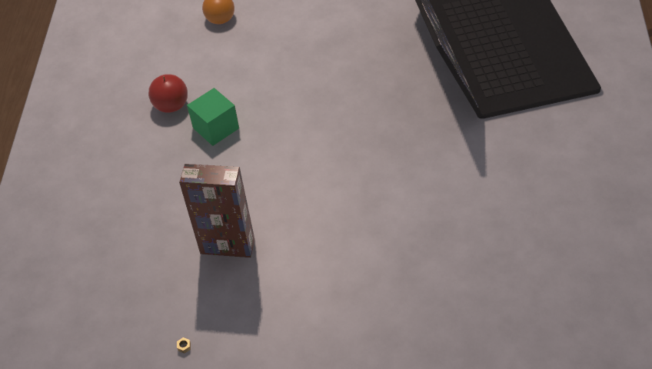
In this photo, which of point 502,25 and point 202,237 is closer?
point 202,237

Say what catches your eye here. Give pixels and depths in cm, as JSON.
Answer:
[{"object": "cube", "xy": [213, 116], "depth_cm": 168.8}, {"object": "laptop", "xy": [508, 53], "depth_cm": 180.7}]

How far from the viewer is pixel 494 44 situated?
1.823 metres

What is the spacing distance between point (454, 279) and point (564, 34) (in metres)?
0.588

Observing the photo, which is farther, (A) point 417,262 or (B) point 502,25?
(B) point 502,25

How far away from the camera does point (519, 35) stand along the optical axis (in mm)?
1835

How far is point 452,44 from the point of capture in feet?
6.009

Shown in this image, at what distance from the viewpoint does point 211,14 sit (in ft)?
6.208

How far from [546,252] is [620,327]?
16.7 centimetres

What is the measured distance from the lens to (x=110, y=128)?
1770 millimetres

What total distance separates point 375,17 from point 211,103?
0.409 metres

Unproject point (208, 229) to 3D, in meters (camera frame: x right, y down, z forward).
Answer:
(-0.184, 0.071, 1.521)

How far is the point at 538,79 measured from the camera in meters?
1.759

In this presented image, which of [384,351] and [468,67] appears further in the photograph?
[468,67]

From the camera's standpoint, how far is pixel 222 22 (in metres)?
1.909

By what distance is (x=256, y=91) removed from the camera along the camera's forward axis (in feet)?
5.925

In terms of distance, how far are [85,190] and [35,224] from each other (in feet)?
0.336

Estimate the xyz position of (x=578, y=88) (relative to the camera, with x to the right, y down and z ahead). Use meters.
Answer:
(0.455, -0.174, 1.741)
